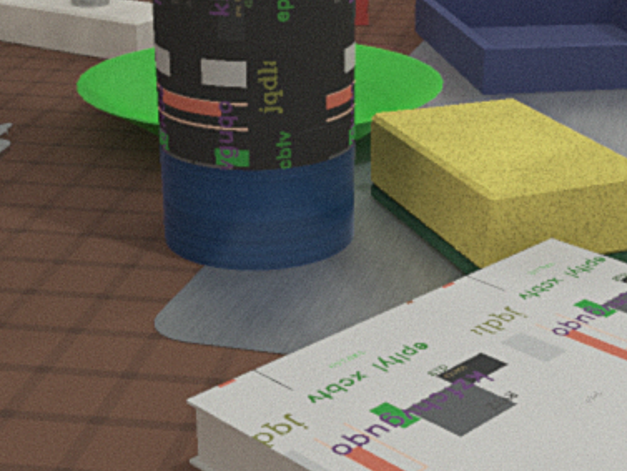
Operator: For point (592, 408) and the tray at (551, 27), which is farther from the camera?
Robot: The tray at (551, 27) is further away.
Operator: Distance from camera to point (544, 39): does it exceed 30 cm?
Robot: Yes
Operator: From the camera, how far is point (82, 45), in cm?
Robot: About 77.2 cm from the camera.
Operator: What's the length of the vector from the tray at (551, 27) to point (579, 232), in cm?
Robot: Best guess: 43.0 cm.
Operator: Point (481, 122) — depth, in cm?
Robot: That's 51.0 cm.
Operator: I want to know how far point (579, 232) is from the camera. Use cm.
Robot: The camera is 44.7 cm from point (579, 232).
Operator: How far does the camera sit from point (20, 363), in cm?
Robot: Roughly 39.9 cm from the viewpoint.
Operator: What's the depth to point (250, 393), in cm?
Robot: 33.7 cm.
